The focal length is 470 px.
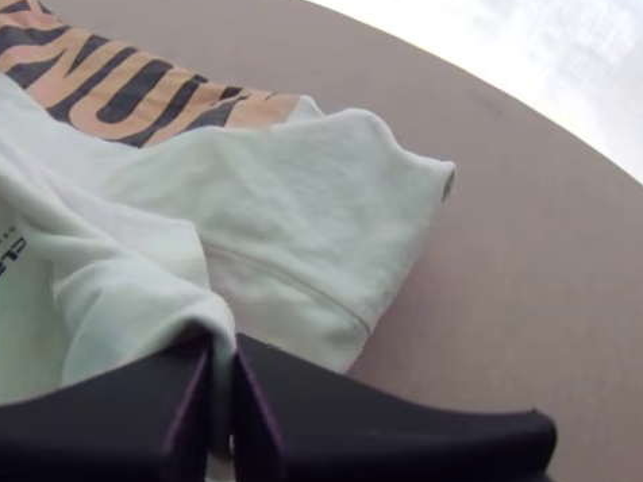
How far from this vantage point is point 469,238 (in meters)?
0.28

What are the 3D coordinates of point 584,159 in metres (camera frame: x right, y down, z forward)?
(0.257, -0.073, 0.391)

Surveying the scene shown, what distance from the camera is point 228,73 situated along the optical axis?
303 mm

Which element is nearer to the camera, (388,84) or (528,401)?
(528,401)

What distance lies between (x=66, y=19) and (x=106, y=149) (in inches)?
7.14

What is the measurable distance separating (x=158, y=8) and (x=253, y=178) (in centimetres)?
23.8

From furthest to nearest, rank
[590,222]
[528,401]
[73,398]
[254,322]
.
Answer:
[590,222] → [528,401] → [254,322] → [73,398]

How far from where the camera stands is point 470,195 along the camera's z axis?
0.30 metres

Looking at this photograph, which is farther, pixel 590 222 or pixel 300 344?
pixel 590 222

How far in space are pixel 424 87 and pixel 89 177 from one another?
0.904ft

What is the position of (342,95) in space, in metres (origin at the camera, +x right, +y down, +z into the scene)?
(0.017, -0.104, 0.324)

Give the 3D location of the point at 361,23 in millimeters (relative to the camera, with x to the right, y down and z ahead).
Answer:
(44, -201, 401)

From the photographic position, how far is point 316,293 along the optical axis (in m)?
0.18

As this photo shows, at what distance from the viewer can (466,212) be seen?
0.29 m

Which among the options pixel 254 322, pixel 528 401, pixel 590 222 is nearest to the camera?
pixel 254 322

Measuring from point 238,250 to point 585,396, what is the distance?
0.751 feet

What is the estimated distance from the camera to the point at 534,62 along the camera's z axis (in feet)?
1.44

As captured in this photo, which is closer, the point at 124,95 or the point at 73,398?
the point at 73,398

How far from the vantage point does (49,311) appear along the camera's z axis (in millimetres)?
175

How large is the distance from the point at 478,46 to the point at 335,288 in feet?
1.26

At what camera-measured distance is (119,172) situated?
7.73 inches

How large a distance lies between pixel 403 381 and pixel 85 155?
19.0 centimetres

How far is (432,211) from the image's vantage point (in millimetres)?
192
